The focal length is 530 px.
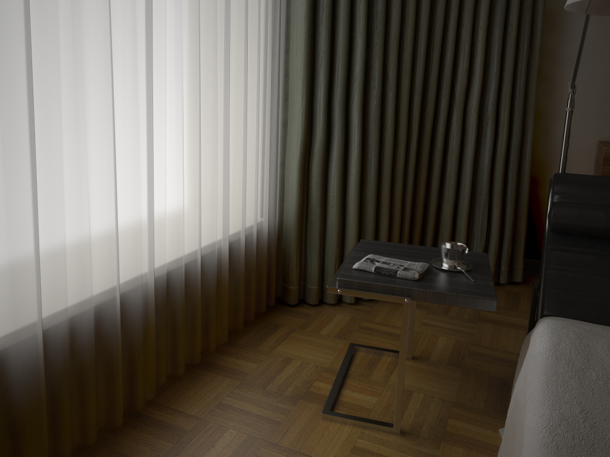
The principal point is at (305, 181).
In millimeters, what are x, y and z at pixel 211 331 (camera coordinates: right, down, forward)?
(-391, 626, 2193)

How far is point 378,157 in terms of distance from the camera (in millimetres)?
2752

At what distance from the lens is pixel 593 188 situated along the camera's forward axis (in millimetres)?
2319

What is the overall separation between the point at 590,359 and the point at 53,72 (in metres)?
1.57

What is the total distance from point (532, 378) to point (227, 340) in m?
1.34

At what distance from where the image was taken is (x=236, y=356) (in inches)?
89.0

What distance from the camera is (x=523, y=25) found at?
2974 millimetres

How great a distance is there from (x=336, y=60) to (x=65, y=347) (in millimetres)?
1747

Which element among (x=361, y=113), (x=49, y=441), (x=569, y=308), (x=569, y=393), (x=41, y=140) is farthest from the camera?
(x=361, y=113)

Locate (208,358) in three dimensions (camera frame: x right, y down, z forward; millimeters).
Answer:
(-411, 755, 2237)

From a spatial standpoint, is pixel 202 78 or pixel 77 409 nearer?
pixel 77 409

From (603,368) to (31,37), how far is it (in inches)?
65.5

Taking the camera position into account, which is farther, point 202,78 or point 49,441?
point 202,78

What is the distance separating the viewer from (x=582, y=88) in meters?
3.16

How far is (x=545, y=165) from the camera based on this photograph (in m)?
3.31

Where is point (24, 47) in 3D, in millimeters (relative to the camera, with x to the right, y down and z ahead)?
(-679, -325, 1274)

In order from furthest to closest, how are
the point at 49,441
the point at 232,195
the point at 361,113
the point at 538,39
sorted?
the point at 538,39 → the point at 361,113 → the point at 232,195 → the point at 49,441

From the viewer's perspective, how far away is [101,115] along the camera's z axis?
155 centimetres

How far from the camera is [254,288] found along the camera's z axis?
8.17 ft

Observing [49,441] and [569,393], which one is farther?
[49,441]

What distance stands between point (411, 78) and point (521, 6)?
79 centimetres

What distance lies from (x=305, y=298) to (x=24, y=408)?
1.61m

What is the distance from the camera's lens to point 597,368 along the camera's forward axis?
1313 mm
